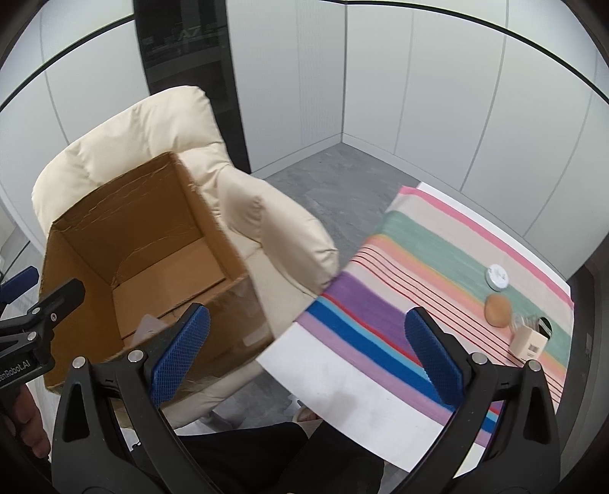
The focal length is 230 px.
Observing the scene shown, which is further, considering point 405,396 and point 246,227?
point 246,227

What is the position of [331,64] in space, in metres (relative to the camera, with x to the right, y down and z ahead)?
(0.152, -1.036, 1.099)

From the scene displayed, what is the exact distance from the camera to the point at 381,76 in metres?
1.053

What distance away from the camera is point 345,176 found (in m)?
1.327

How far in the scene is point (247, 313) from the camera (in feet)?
0.706

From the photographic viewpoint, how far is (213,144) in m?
0.481

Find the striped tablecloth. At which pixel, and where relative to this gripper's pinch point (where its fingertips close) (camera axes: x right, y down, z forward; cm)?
(437, 266), offset (24.0, 1.1, 24.9)

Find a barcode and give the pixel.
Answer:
(533, 347)

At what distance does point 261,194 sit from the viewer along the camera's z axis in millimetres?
400

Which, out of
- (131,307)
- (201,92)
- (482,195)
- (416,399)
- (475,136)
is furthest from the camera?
(482,195)

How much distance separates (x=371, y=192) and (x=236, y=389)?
1138 millimetres

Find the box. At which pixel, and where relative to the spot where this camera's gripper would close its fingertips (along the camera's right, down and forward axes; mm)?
(133, 228), offset (-334, -59, 235)

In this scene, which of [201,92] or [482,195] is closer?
[201,92]

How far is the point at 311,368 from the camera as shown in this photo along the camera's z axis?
284 mm

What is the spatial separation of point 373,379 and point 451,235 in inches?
13.08

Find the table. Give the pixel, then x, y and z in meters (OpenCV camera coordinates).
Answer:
(362, 395), at (0.075, 0.206, 0.255)

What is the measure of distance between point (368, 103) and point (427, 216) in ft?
3.670

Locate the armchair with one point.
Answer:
(266, 212)

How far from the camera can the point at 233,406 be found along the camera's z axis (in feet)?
1.963

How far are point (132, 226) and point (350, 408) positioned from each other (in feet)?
1.559

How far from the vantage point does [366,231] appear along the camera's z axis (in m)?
1.053

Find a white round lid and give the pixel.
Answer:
(496,276)

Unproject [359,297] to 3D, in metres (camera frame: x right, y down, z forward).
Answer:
(0.083, 0.089, 0.347)
